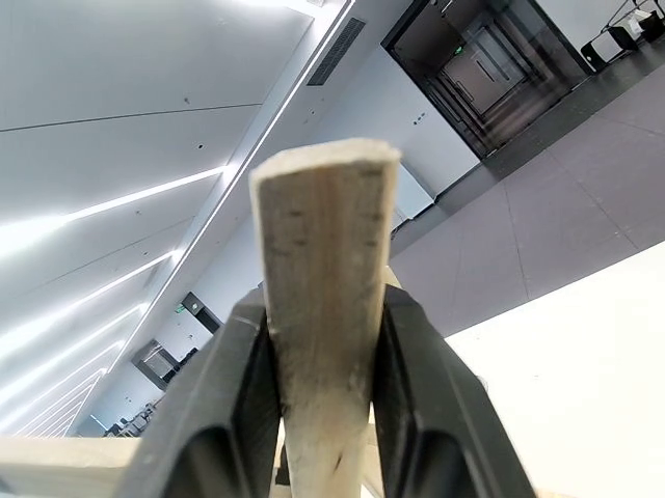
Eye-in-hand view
* **the surface at x=546, y=323 depth (inches):** 14.9
* **Euclidean the wooden leg located at x=321, y=259–the surface at x=621, y=375 (inches):** 13.1
* **the surface at x=287, y=255 camera range (inches):** 2.4
* **camera depth of the surface at x=644, y=349 (inches):** 10.5
